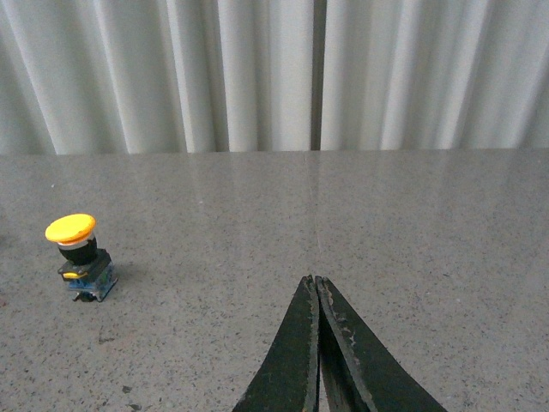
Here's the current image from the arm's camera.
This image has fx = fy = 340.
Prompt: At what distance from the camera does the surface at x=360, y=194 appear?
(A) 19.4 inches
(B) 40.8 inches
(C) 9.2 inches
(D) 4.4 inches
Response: A

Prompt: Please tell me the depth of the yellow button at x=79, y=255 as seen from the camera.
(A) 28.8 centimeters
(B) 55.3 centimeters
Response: A

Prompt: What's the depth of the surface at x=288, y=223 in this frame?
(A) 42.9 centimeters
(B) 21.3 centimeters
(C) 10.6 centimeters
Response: A

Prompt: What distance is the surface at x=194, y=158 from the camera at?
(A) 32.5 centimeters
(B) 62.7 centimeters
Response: B

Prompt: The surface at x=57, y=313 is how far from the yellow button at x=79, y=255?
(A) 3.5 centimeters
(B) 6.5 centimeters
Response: B

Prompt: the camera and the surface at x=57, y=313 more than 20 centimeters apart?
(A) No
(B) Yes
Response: B

